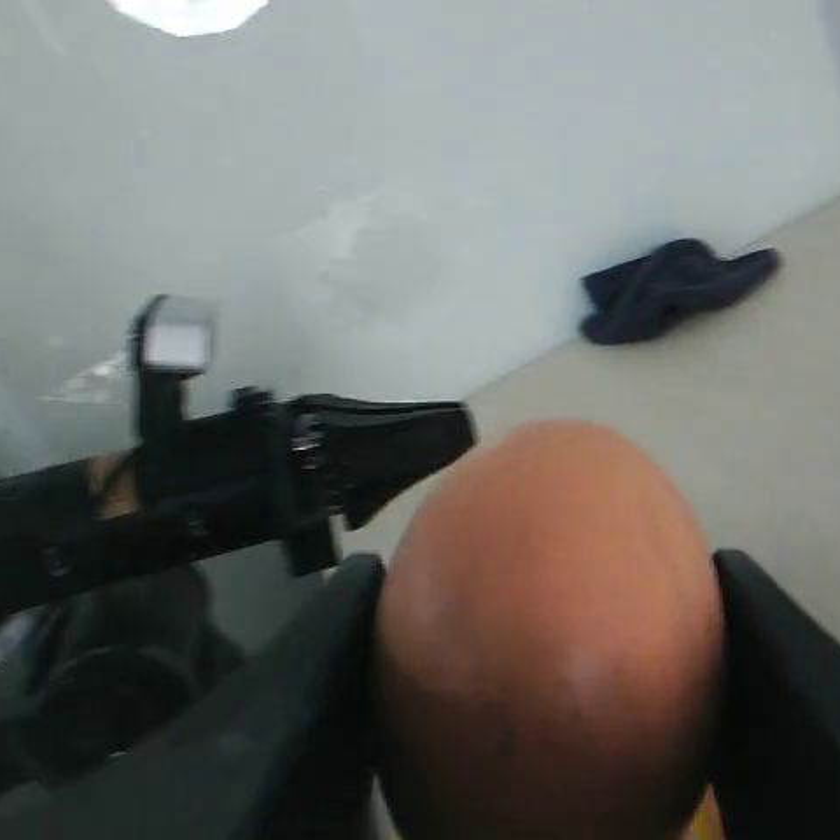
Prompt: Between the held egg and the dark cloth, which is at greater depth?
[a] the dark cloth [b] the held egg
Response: [a] the dark cloth

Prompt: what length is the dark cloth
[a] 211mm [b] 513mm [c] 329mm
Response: [a] 211mm

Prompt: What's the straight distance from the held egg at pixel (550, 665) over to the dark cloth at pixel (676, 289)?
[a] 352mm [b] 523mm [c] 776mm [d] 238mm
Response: [c] 776mm

